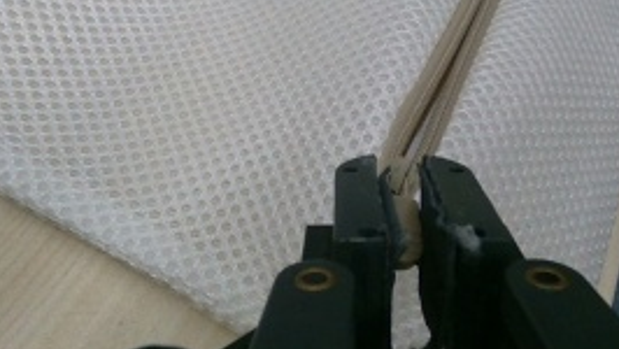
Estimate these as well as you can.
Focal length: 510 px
From the viewpoint of this photo, the spot at (278,159) is 16 centimetres away.
From the viewpoint of this photo, the spot at (182,175) is 15 centimetres away.
In this image, the depth of the spot at (231,136) is roughly 16 centimetres.
Along the camera's viewing axis, the spot at (301,29) is 18 centimetres out.
The distance from the camera to the spot at (164,54) comes out to 17 centimetres.
The photo places the spot at (252,145) at a depth of 16 centimetres.
In the real scene, the spot at (252,145) and the spot at (164,54) are separated by 4 centimetres, point to point.
